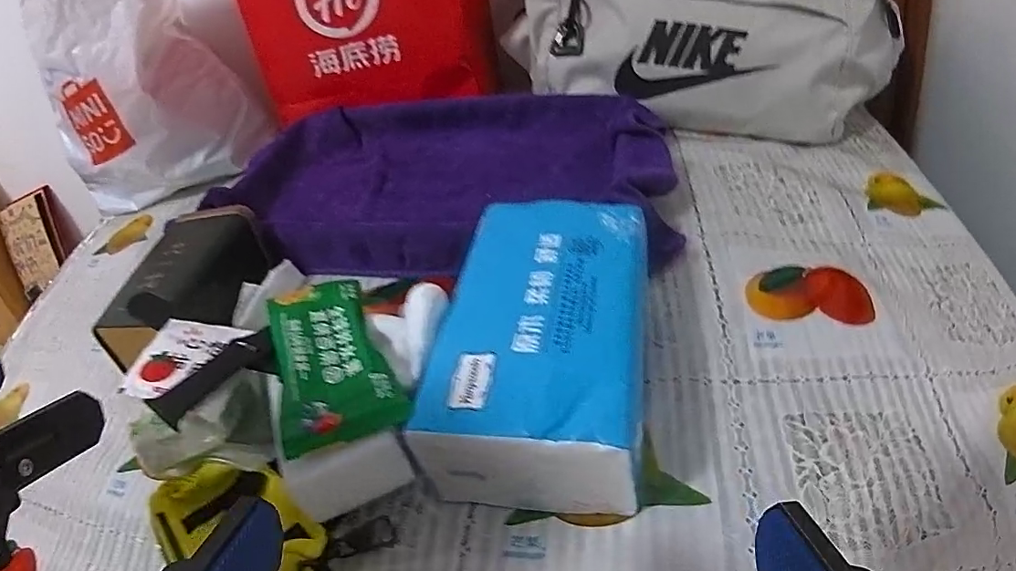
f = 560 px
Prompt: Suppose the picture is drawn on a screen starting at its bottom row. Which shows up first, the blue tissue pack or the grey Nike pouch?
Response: the blue tissue pack

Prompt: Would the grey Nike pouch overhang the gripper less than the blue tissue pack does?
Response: no

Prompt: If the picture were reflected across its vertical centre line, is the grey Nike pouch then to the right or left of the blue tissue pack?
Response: left

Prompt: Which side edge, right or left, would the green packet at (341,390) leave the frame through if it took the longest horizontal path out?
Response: right

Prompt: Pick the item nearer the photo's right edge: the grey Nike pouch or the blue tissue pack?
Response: the grey Nike pouch

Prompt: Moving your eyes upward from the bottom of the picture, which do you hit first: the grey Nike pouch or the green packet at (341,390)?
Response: the green packet

